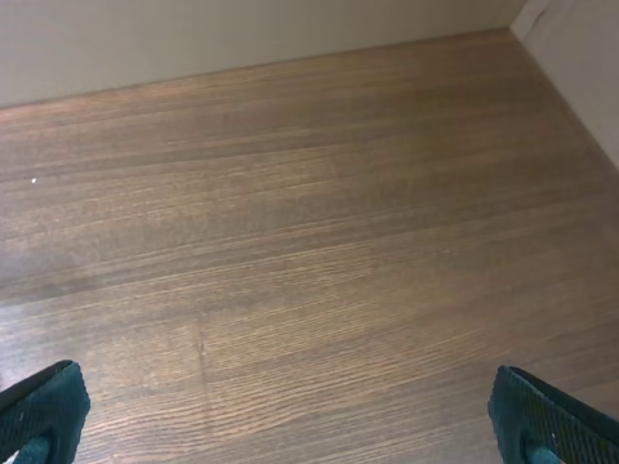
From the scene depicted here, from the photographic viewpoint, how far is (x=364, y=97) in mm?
493

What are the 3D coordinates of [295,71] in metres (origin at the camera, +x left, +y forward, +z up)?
(0.017, 0.499, 0.192)

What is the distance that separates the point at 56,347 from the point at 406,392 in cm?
29.2

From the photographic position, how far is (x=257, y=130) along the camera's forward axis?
45.3cm

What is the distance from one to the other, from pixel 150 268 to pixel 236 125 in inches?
7.20

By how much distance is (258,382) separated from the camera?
339 millimetres

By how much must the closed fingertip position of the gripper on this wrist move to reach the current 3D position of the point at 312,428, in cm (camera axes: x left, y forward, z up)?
(-0.7, 23.3, -12.0)

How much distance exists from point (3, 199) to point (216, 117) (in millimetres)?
225

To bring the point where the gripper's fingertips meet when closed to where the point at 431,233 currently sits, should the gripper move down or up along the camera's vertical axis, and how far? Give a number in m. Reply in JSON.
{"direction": "up", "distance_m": 0.033}

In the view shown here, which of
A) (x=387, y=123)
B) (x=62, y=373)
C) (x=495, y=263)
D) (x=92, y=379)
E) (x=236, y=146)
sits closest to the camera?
(x=62, y=373)

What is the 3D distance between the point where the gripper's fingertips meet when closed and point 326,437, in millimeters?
264

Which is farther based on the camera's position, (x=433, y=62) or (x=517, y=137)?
(x=433, y=62)

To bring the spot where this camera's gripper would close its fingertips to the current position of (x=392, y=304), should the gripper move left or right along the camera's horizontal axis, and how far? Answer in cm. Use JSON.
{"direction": "right", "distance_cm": 8.0}

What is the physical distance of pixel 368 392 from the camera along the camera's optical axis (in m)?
0.34

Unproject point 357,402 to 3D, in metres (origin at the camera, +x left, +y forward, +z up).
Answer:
(-0.039, 0.341, -0.138)

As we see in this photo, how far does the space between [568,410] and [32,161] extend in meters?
0.48

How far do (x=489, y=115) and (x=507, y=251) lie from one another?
177 millimetres

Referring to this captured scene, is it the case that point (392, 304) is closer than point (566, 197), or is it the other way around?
point (392, 304)

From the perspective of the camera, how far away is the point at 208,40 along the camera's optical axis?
1.457 feet

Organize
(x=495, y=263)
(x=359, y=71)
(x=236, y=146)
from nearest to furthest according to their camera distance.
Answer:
(x=495, y=263) < (x=236, y=146) < (x=359, y=71)

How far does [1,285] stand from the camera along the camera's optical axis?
0.35 meters

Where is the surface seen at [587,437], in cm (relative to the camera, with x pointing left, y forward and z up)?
(-4.4, 6.8, -3.3)

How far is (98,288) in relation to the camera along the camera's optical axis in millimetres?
358

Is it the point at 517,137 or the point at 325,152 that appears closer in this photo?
the point at 325,152

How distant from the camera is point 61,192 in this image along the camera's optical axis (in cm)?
39.4

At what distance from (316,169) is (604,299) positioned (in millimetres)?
303

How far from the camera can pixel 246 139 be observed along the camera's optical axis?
446mm
